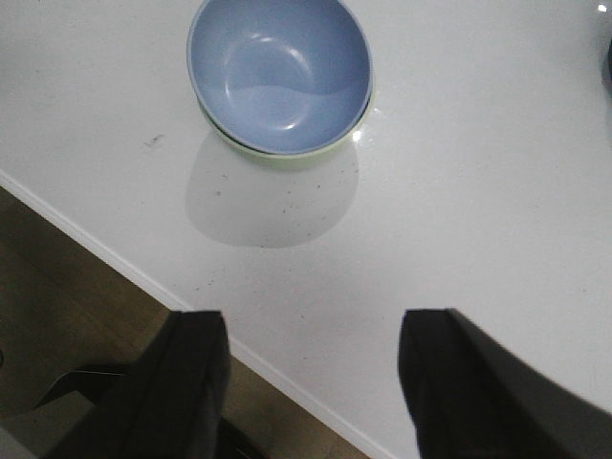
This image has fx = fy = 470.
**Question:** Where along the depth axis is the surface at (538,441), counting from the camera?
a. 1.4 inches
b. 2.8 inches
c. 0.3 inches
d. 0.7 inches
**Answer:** b. 2.8 inches

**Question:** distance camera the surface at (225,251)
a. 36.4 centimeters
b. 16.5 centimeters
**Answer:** a. 36.4 centimeters

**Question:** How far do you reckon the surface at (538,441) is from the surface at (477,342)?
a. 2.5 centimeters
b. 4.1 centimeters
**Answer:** a. 2.5 centimeters

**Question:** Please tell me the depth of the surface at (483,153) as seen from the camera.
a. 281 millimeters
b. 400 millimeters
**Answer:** b. 400 millimeters

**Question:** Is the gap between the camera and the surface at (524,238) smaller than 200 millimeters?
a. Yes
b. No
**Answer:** b. No

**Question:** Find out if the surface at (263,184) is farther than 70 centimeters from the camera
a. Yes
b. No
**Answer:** b. No

